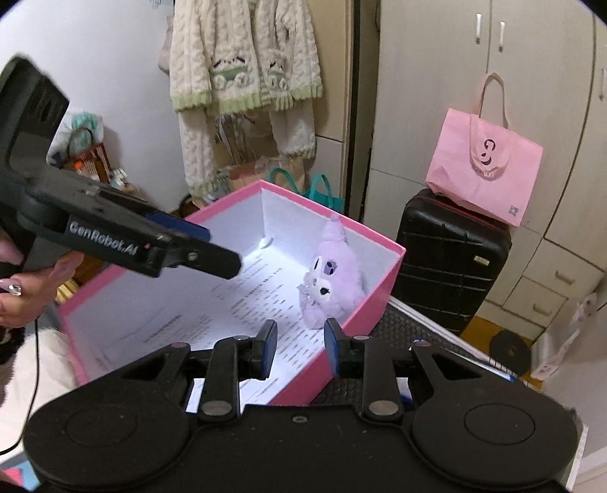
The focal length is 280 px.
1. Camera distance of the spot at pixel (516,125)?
58.4 cm.
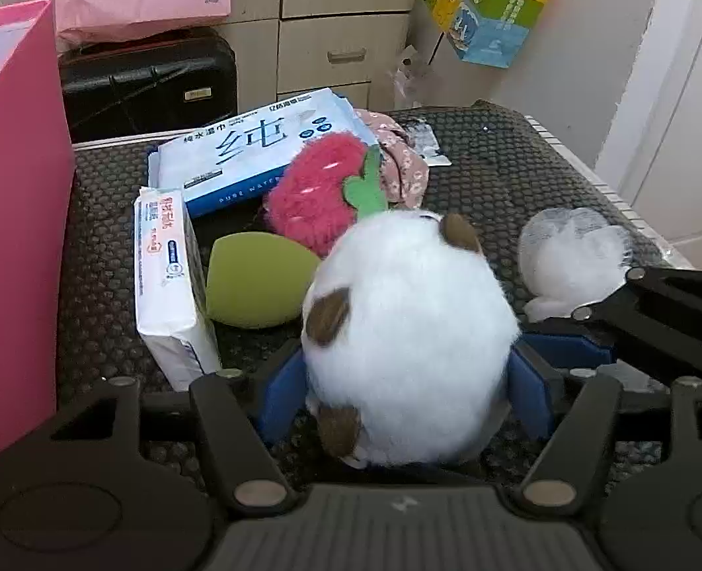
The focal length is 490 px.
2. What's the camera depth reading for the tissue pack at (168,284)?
Estimated at 17.0 cm.
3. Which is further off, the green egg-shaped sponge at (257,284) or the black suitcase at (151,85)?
That's the black suitcase.
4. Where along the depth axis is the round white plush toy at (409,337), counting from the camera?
Maybe 13.3 cm.
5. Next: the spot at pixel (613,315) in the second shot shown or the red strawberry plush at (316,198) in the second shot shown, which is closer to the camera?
Going with the spot at pixel (613,315) in the second shot shown.
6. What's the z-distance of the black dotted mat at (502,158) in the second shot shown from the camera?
Roughly 33.3 cm.
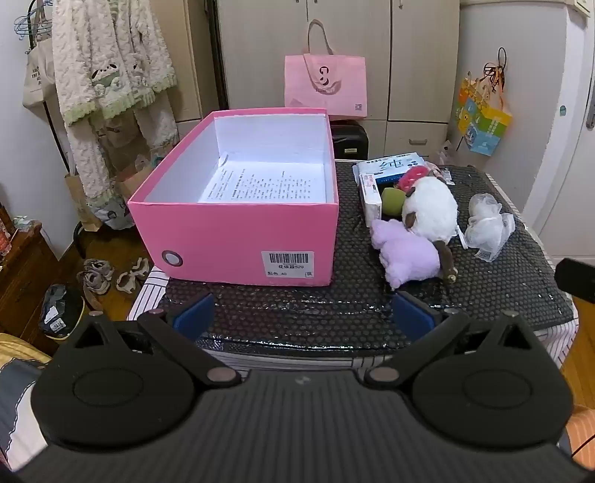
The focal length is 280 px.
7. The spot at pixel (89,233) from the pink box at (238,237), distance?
I get 162.3 cm.
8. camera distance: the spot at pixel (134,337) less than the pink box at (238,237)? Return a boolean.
True
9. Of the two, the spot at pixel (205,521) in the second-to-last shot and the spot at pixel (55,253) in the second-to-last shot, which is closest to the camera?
the spot at pixel (205,521) in the second-to-last shot
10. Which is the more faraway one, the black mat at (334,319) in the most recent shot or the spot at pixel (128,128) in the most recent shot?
the spot at pixel (128,128) in the most recent shot
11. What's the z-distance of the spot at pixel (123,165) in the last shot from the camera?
124.2 cm, roughly.
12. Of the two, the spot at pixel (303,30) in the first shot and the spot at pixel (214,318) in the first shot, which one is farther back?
I'd go with the spot at pixel (303,30) in the first shot.
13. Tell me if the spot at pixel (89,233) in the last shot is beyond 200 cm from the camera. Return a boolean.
False
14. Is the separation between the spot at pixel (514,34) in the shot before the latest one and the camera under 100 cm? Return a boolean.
True
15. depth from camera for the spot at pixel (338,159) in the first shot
Around 119.3 cm.
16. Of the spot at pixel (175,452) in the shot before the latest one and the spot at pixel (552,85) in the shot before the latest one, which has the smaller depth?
That's the spot at pixel (175,452) in the shot before the latest one.
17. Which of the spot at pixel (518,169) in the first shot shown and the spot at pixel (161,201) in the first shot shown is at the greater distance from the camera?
Looks like the spot at pixel (161,201) in the first shot shown.
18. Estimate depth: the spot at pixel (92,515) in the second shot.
Maybe 5.4 cm.
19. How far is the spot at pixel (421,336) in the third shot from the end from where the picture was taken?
Close to 31.1 cm.
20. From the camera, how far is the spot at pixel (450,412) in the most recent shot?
Around 4.1 cm.
